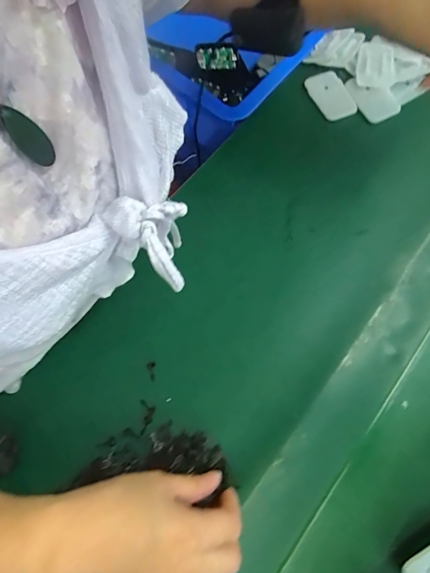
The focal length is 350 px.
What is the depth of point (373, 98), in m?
0.430
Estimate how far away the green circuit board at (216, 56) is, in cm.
54.4
